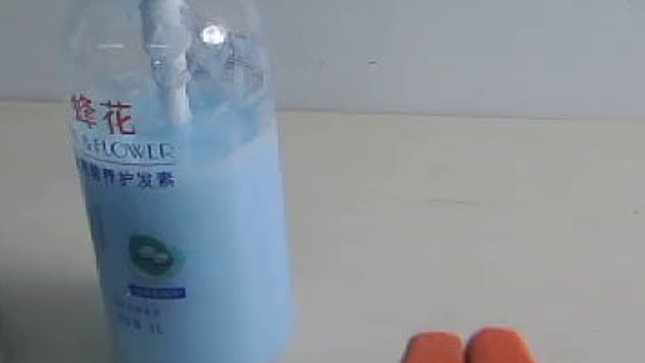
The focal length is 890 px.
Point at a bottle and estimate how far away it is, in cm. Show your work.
Location: (168, 69)
Endpoints: (68, 102), (268, 63)
Span in pixels = √((268 − 68)² + (102 − 63)²) = 204 px
Real span ≈ 8.2 cm
Depth = focal length × real span ÷ span in pixels = 890 × 8.2 ÷ 204 = 35.8 cm
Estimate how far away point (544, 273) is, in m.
0.513
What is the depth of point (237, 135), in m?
0.380
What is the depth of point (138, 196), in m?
0.374
